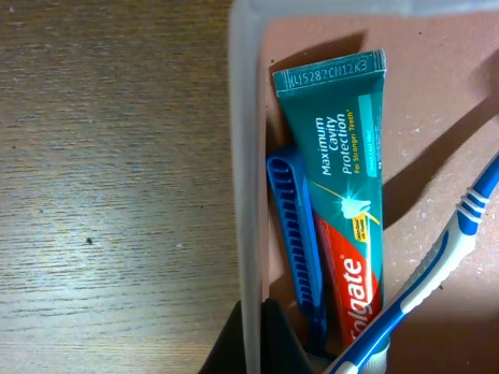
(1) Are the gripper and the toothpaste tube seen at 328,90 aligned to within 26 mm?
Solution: No
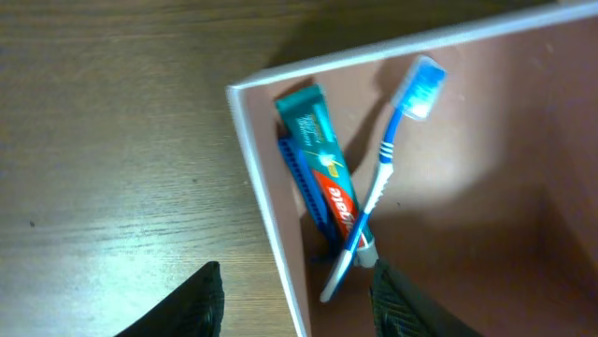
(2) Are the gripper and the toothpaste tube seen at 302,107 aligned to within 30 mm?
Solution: Yes
